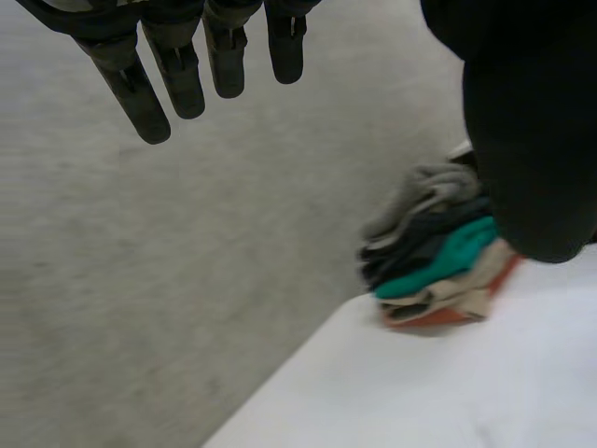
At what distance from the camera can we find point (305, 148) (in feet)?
3.551

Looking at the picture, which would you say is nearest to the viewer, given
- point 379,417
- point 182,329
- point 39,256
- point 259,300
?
point 379,417

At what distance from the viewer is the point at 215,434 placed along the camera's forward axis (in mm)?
692

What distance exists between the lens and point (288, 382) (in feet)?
2.388

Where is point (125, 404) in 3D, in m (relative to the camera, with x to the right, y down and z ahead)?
(-0.296, 0.302, 0.618)

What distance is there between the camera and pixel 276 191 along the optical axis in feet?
3.170

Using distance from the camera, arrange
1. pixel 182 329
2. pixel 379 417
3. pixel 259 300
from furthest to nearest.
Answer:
pixel 259 300, pixel 182 329, pixel 379 417

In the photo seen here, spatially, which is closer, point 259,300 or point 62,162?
point 62,162

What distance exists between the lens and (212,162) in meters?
0.869

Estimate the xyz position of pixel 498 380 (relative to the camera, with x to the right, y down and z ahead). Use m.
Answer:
(0.238, 0.183, 0.434)

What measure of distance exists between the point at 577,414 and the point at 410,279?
0.940ft

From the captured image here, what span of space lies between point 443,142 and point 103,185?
1462 mm

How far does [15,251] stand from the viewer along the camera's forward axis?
58.3 centimetres

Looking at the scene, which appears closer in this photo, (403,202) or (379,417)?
(379,417)

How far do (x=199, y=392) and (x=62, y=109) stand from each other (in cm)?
60.0

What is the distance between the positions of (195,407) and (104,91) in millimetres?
657

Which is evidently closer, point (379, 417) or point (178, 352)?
point (379, 417)

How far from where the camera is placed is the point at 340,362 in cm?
68.4

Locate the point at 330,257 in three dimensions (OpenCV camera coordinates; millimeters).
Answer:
(87, 83, 1022)

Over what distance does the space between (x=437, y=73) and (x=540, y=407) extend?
1835 millimetres

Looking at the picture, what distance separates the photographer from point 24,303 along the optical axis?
0.572m

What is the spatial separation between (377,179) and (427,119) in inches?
22.79

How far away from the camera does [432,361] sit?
53.5 centimetres
